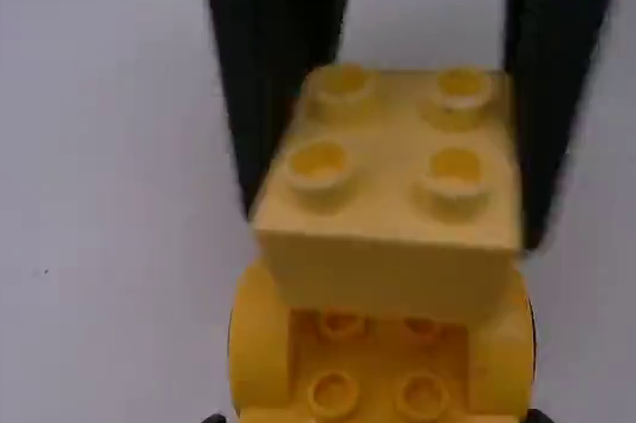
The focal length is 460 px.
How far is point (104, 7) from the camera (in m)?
0.234
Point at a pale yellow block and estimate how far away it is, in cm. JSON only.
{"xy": [391, 249], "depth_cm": 6.1}
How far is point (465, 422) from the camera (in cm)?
8.3
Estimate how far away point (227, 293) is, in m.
0.127
